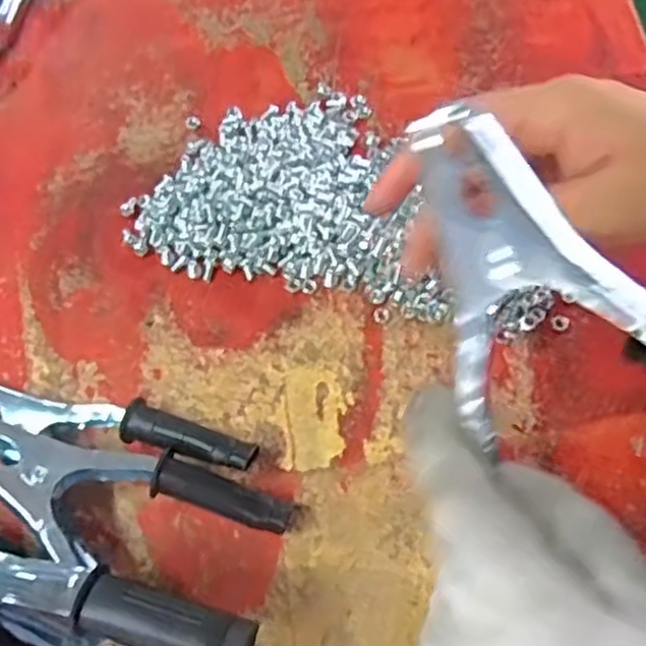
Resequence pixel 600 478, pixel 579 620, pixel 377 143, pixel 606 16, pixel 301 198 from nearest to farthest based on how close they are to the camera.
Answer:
pixel 579 620 → pixel 600 478 → pixel 301 198 → pixel 377 143 → pixel 606 16

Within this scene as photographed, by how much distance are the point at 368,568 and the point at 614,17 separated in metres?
0.369

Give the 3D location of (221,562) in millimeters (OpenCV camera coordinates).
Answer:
(-46, 107, 298)

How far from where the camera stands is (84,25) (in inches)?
17.01

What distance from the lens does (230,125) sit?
393 mm

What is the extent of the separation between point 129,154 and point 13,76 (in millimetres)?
92

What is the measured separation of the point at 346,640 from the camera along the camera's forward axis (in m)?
0.286

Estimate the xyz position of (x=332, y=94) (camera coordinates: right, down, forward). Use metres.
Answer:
(0.005, -0.131, 0.406)

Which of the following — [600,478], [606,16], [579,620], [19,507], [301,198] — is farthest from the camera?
[606,16]

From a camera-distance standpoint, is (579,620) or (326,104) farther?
(326,104)

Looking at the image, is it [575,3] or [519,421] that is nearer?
[519,421]

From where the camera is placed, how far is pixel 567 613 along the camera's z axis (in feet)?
0.597

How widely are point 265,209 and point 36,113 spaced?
0.513 ft

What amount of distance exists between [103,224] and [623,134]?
0.254 m

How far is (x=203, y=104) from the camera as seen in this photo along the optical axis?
40.5 cm

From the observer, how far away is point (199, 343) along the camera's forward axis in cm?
34.2

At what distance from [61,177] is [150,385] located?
138 millimetres

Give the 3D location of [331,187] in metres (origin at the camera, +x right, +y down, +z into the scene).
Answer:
(0.004, -0.071, 0.366)

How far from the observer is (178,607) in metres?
0.225

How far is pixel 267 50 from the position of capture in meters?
0.426

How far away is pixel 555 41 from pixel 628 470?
0.881ft

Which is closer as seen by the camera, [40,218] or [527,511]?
[527,511]

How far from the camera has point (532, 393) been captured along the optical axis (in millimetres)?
337
